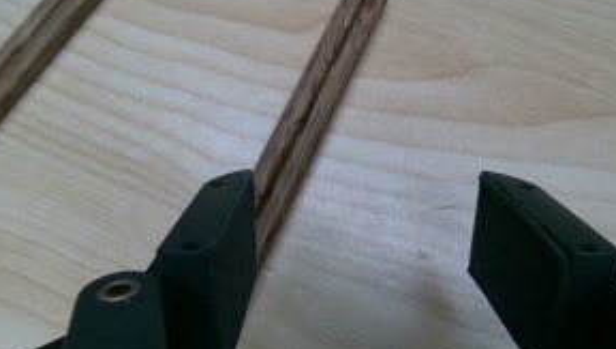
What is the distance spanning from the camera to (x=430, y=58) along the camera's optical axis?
151 millimetres

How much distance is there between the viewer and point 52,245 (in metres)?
0.126

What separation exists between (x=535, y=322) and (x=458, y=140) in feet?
0.242

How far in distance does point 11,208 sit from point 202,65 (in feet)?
0.227

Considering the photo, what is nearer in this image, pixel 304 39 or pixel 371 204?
pixel 371 204

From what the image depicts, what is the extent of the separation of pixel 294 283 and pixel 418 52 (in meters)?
0.086

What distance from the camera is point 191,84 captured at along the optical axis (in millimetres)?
149

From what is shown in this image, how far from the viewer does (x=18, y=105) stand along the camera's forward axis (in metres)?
0.148

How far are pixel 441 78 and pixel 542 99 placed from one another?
0.032 m

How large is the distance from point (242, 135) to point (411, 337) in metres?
0.074

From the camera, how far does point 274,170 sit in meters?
0.132

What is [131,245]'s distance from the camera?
12.6 cm

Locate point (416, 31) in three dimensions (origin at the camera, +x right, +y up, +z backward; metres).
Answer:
(0.037, 0.048, -0.157)

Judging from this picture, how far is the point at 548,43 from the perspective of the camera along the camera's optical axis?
0.153m

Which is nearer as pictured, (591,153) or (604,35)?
(591,153)

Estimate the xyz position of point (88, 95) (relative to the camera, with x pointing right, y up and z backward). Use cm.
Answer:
(-6.8, 2.5, -14.9)

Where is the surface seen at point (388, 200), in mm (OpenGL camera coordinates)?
(23, -7, -129)

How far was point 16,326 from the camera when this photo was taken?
0.117 meters

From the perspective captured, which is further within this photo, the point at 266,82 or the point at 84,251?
the point at 266,82

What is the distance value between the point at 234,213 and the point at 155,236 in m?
0.054

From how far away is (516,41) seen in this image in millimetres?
154
